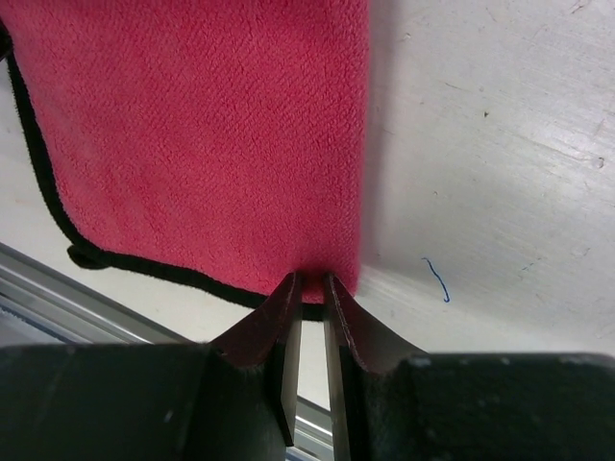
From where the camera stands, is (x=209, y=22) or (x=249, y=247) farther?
(x=249, y=247)

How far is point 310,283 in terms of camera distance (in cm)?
17.1

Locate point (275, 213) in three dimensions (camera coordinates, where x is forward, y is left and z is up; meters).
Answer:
(0.163, 0.017, 0.010)

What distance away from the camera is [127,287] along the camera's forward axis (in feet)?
0.785

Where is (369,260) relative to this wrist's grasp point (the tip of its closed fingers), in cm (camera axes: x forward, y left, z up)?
(0.7, -2.4, 0.8)

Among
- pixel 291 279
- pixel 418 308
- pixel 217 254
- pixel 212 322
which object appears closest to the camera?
pixel 291 279

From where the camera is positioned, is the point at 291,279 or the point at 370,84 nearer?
the point at 370,84

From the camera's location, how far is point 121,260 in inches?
7.78

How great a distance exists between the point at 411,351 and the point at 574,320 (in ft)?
0.314

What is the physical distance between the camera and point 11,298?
31.1 cm

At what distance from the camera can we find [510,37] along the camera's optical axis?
97 mm

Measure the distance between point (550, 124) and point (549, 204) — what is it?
2.6 cm

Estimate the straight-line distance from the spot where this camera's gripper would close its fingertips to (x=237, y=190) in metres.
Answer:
0.049

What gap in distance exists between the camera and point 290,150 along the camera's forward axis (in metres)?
0.137

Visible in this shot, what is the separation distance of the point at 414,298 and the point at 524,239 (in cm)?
5.0

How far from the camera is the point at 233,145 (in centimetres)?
14.2

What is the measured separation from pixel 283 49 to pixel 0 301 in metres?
0.352

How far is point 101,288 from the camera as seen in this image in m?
0.252

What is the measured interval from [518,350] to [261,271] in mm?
116

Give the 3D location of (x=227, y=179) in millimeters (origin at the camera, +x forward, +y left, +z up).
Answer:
(154, 36, 23)

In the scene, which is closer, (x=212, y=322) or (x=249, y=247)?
(x=249, y=247)

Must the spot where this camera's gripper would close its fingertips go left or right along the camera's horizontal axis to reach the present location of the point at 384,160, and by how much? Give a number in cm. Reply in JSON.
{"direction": "right", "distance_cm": 2.5}

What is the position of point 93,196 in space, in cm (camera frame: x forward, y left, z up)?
(17.3, 10.2, 1.9)

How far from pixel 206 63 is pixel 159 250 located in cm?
9.9

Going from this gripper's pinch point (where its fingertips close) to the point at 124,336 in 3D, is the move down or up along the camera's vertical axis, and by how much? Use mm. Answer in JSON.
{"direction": "down", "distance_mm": 56}

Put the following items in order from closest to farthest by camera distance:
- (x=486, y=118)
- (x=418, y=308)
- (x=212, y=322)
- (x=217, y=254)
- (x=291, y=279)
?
(x=486, y=118)
(x=291, y=279)
(x=418, y=308)
(x=217, y=254)
(x=212, y=322)

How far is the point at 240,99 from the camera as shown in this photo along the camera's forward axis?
129mm
